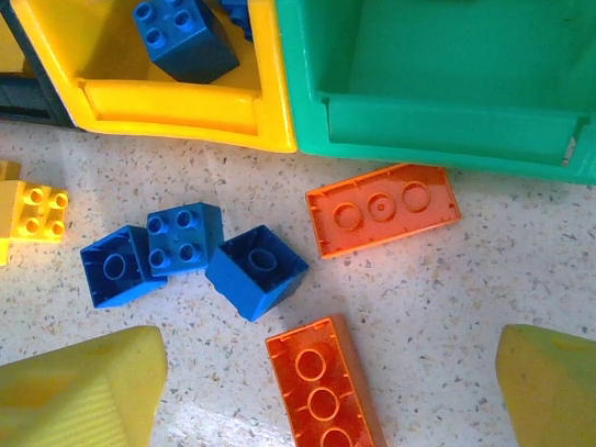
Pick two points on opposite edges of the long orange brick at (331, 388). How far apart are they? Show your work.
Real size ≈ 3.5 cm
Edges: (284, 403), (364, 379)
Size in the image = sqrt((364 - 284)^2 + (403 - 379)^2) = 84 px
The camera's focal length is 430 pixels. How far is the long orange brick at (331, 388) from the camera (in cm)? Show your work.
Distance from the camera = focal length * real size / size in the image = 430 * 3.5 / 84 = 17.9 cm
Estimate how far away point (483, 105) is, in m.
0.16
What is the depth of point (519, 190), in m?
0.19
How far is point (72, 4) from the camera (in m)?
0.20
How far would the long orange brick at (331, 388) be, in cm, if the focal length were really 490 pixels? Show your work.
Distance from the camera = focal length * real size / size in the image = 490 * 3.5 / 84 = 20.4 cm
